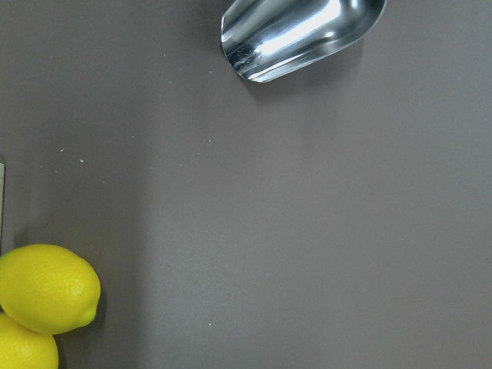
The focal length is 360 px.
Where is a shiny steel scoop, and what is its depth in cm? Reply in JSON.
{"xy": [299, 34], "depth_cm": 31.2}
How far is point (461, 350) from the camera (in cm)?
38.5
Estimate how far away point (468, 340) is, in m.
0.384
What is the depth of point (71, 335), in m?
0.345
